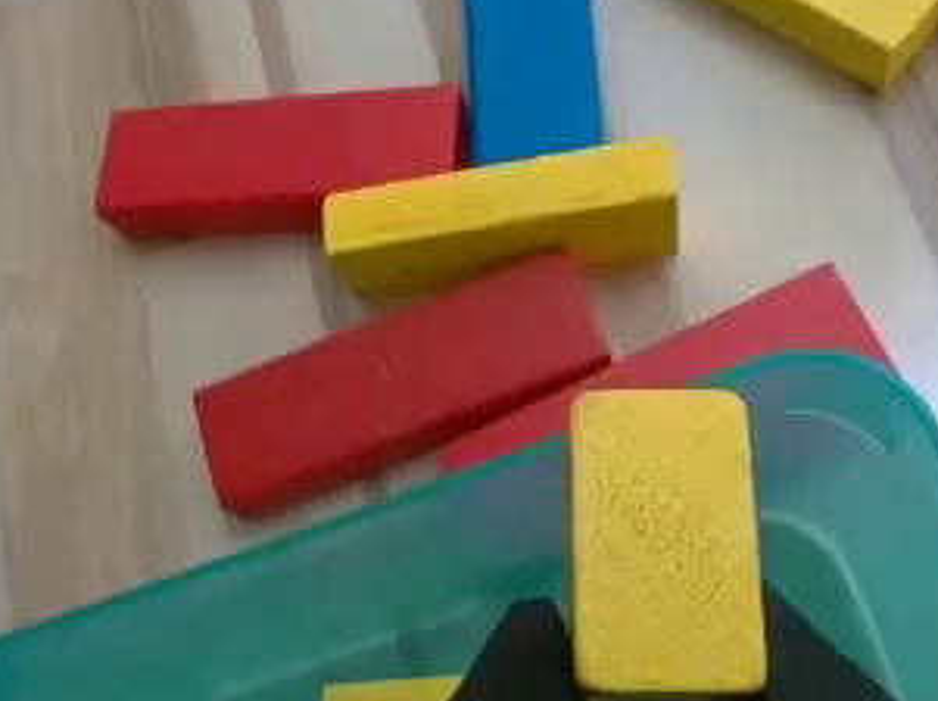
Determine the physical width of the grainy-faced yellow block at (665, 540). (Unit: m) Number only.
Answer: 0.016
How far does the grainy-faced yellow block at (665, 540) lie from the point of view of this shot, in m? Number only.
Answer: 0.086
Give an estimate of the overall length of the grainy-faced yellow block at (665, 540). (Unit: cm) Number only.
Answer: 2.6
